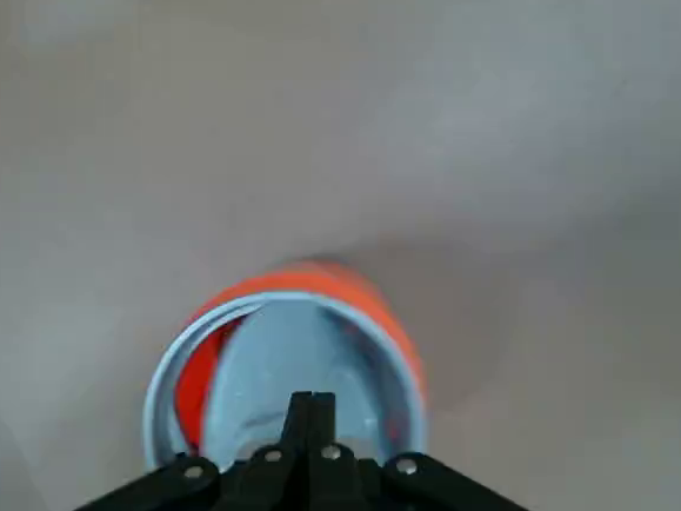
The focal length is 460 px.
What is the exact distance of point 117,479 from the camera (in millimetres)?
483

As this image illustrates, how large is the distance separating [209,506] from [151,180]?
436 mm

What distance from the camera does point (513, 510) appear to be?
0.285ft

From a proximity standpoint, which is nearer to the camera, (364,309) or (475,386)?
(364,309)

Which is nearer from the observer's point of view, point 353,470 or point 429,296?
point 353,470

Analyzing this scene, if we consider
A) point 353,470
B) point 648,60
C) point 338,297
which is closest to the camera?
point 353,470

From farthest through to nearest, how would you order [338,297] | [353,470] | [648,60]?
[648,60], [338,297], [353,470]

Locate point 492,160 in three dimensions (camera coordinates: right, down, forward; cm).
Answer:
(15.6, -9.8, 46.7)

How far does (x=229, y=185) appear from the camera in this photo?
47.0cm

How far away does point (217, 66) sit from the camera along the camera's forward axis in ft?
1.526

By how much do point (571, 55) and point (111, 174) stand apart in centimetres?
49.0

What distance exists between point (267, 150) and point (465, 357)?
29.7cm

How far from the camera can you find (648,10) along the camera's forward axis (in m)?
0.459

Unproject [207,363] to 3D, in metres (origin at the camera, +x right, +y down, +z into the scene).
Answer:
(-0.077, 0.062, 0.264)

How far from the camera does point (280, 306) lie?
26.6 centimetres

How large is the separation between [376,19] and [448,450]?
454 mm

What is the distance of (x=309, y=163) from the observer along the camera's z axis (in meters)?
0.469

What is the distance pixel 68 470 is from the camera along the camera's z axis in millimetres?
482

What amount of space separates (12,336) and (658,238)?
0.683 metres

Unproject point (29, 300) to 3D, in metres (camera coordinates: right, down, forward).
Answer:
(-0.326, 0.048, 0.476)

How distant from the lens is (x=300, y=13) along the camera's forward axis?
1.517 feet

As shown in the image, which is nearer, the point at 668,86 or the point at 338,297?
the point at 338,297

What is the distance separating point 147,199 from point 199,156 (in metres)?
0.070
